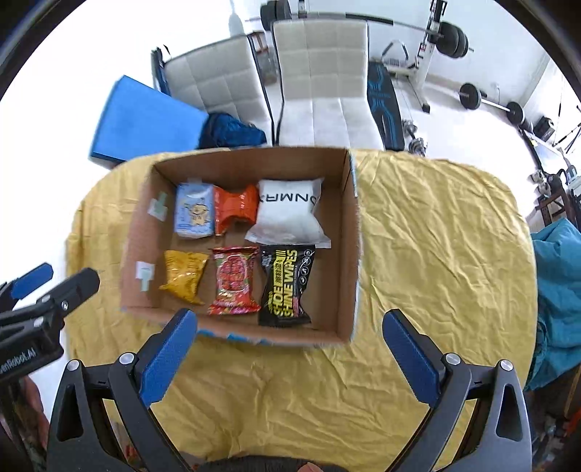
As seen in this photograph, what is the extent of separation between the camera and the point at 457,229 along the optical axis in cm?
33.4

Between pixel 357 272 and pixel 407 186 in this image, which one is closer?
pixel 357 272

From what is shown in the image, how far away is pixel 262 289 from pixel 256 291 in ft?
0.037

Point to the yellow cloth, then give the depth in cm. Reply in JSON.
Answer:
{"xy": [436, 254], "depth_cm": 33.1}

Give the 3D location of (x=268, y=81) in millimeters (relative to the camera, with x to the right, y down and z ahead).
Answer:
(-176, -1452, 1562)

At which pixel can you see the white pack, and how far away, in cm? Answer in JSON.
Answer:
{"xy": [291, 214], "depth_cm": 31.2}

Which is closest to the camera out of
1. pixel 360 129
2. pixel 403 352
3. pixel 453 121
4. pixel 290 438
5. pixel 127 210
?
pixel 403 352

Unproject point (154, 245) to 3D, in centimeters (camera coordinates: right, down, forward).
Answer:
(-24.2, -0.3, 35.4)

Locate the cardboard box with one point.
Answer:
[349, 232]

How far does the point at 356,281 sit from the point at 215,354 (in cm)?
26.5

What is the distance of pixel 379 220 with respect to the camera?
35.6 centimetres

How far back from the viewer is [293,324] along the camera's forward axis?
32.0 cm

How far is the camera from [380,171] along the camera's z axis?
373 mm

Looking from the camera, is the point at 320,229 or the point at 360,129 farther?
the point at 360,129

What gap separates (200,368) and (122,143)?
65.4cm

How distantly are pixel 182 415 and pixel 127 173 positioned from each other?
0.601 meters

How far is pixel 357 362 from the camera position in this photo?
302 millimetres

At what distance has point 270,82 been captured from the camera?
1549mm

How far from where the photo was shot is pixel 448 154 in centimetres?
117.0

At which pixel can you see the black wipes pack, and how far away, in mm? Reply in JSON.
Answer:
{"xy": [287, 287], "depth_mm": 316}

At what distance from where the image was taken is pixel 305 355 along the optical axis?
0.317 meters
